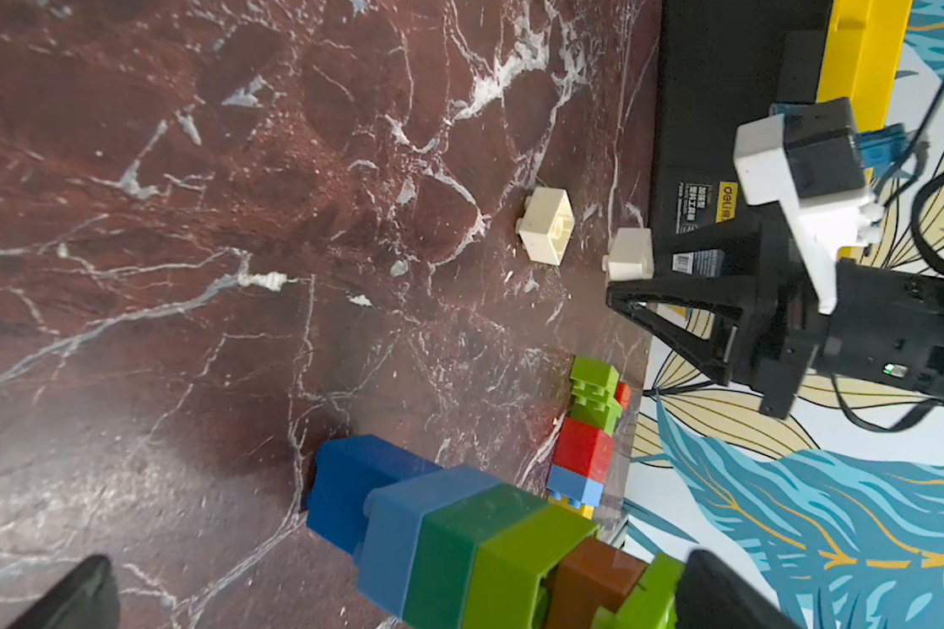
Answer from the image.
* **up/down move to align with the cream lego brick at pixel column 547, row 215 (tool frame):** down: 1.8 inches
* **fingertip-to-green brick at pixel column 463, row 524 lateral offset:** right: 0.8 inches
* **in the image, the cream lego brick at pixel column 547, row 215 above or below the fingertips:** above
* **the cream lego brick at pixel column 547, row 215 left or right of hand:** right
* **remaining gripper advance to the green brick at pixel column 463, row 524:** 2.3 inches
